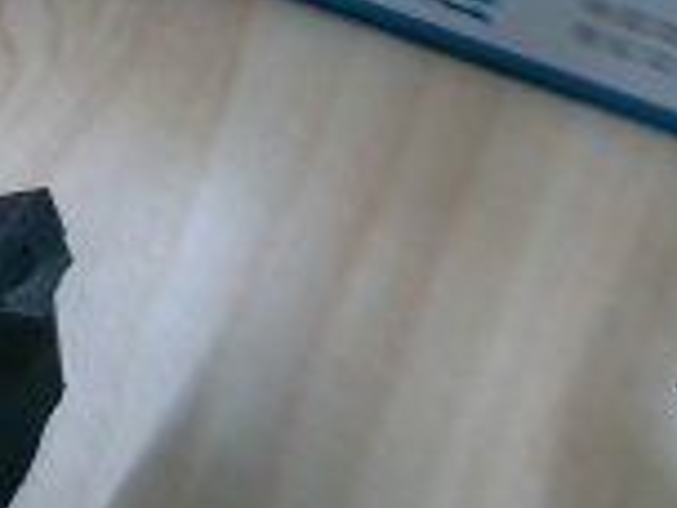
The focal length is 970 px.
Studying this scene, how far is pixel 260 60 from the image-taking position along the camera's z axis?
0.140m

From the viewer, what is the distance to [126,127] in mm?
136

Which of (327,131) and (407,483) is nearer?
(407,483)

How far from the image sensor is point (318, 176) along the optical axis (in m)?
0.131

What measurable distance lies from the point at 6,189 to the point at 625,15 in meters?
0.084

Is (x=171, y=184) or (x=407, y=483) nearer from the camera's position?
(x=407, y=483)

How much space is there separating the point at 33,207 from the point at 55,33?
60 mm

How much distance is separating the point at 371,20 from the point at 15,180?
55 mm

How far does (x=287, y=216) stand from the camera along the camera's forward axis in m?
0.128

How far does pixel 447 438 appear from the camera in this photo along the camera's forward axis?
0.372 ft

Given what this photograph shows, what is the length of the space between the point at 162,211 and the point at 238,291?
0.053 ft

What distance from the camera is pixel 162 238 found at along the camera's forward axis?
127mm

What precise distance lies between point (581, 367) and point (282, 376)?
0.118 ft

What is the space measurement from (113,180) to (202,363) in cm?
3.0

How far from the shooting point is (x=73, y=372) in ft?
0.390

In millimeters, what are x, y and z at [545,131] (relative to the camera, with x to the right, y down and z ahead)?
(28, -17, 133)

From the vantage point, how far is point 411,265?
0.124m

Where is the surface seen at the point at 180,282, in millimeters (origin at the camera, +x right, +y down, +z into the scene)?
(-20, 4, 124)

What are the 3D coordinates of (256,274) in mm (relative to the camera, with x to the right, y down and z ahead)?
(-11, 3, 124)

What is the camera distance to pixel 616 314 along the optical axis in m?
0.120
